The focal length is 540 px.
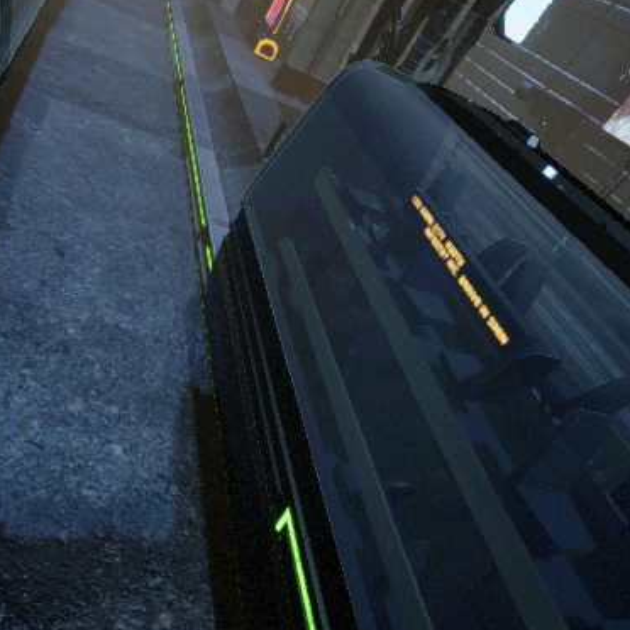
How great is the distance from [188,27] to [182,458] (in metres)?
24.7

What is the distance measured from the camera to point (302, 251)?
763cm

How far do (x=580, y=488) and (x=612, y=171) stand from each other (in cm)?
2159

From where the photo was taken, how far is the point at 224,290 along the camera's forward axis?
8301 millimetres

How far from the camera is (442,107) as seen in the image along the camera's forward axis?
640cm

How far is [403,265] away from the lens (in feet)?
23.5

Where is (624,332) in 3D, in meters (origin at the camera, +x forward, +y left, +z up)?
(5.68, -2.94, -0.12)

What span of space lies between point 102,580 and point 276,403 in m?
3.13

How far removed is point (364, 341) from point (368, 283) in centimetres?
317

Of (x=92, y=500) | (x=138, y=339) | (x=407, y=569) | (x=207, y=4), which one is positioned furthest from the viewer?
(x=207, y=4)

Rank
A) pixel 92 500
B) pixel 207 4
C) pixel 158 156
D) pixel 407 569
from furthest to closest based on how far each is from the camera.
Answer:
pixel 207 4
pixel 158 156
pixel 92 500
pixel 407 569

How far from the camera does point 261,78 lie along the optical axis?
2210 cm

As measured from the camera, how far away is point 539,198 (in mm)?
5049

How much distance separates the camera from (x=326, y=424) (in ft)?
20.7

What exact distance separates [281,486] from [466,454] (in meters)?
2.28

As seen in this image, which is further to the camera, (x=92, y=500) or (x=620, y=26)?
(x=620, y=26)

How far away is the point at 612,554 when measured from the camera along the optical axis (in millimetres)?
4809

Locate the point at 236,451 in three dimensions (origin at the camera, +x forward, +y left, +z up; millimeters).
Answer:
(7006, 1028, -1676)

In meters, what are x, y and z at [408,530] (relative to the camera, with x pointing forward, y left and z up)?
(6.39, -0.97, -2.30)

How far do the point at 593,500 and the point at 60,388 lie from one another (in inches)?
274

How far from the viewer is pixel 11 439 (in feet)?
23.6

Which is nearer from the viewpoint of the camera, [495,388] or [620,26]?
[495,388]
